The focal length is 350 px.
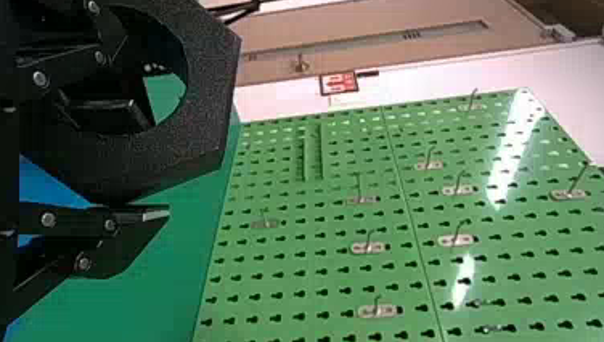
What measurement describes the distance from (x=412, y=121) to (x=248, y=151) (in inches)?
21.44

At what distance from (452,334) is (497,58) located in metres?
1.37

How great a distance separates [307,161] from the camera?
3.453ft

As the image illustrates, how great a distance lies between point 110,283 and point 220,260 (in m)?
0.38

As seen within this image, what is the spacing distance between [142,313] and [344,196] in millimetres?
548

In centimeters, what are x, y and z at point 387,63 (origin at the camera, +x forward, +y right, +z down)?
(170.3, 42.7, -53.4)

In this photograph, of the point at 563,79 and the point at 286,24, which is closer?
the point at 563,79

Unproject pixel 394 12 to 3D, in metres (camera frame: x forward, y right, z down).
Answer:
(2.173, 0.589, -1.013)

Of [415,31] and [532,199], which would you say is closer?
[532,199]

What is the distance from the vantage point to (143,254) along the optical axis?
587 mm

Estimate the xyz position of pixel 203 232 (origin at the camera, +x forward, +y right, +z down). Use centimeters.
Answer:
(83.7, -23.6, 14.6)

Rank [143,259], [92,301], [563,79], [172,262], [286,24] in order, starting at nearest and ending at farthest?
[92,301], [143,259], [172,262], [563,79], [286,24]

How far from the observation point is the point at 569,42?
1580 mm

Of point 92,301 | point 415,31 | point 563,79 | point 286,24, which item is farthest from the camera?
point 286,24

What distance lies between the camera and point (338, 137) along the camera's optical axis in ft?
3.69

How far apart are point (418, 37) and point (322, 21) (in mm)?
657

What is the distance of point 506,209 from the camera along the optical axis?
0.82 meters

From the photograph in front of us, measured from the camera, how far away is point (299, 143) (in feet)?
3.71

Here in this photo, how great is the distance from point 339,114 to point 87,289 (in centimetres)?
93.0

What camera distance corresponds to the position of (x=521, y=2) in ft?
7.57

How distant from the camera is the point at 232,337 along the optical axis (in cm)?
71.1

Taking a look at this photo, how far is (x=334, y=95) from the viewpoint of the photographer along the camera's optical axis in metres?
1.54

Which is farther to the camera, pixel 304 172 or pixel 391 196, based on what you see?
pixel 304 172
